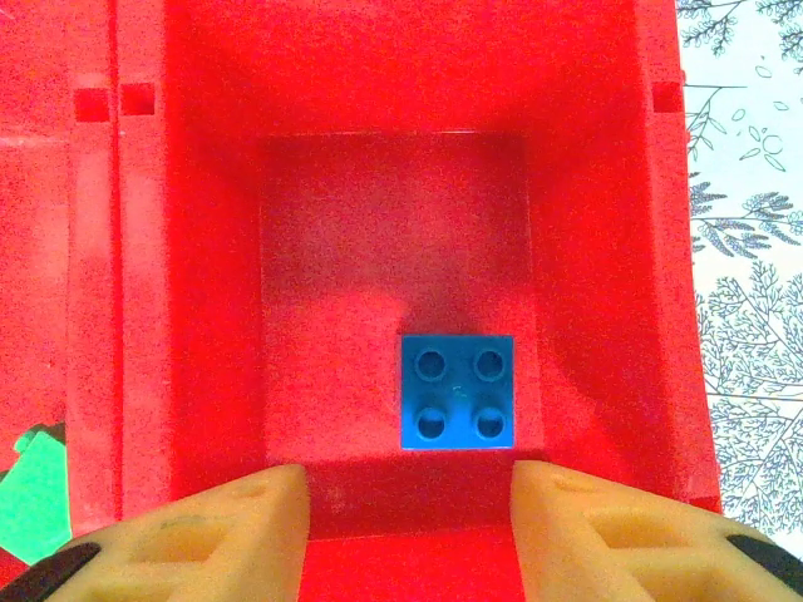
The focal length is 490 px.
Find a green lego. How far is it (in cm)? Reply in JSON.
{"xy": [34, 504], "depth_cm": 13.3}
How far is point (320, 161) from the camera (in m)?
0.17
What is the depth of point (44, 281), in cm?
16.7
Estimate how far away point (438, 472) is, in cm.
17.2
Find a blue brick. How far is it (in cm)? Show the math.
Location: (456, 376)
Opposite edges: (457, 336), (457, 448)
Span in pixels = 448 − 336 = 112 px
Real span ≈ 3.1 cm
Distance = focal length × real span / span in pixels = 490 × 3.1 / 112 = 13.6 cm
